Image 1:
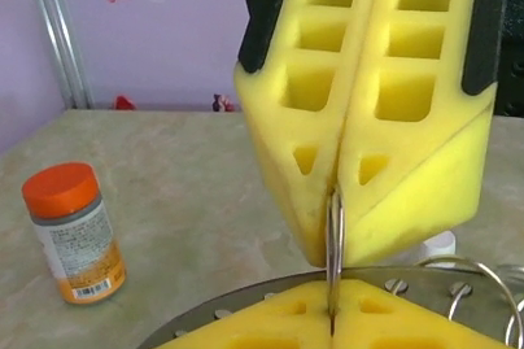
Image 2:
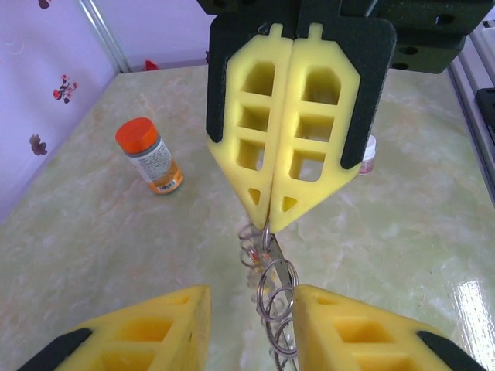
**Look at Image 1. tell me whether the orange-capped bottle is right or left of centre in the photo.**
left

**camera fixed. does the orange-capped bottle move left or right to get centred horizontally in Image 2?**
right

